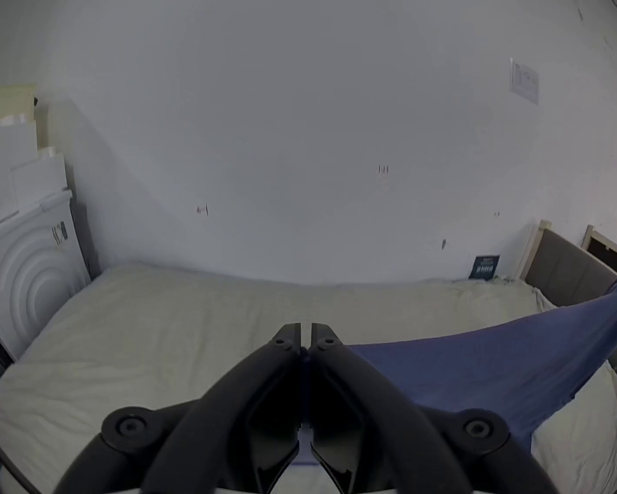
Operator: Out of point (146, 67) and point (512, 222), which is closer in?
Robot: Point (146, 67)
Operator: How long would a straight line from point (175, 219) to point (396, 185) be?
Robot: 0.835 metres
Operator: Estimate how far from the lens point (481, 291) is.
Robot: 0.918 metres
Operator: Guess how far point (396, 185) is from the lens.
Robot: 0.835 metres
